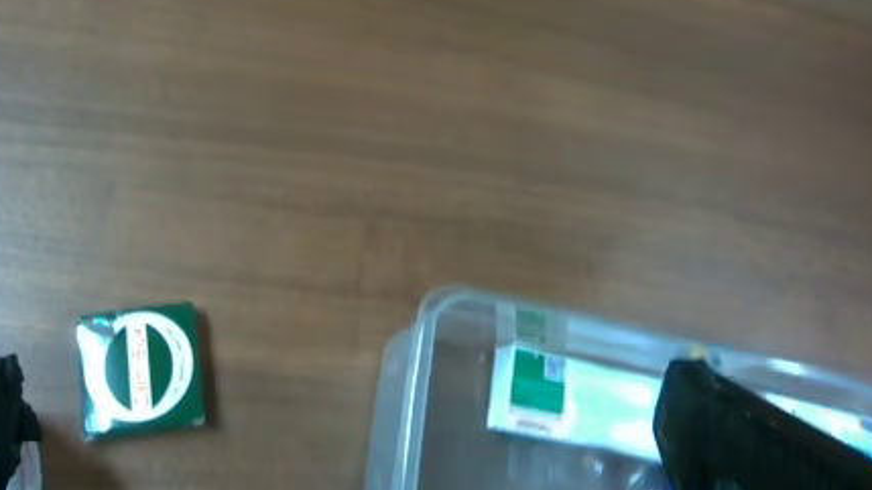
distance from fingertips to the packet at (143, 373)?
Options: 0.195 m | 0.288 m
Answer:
0.288 m
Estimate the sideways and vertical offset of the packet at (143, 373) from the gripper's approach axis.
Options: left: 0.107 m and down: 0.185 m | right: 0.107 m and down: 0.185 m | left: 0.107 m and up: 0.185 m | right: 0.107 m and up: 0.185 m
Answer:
left: 0.107 m and down: 0.185 m
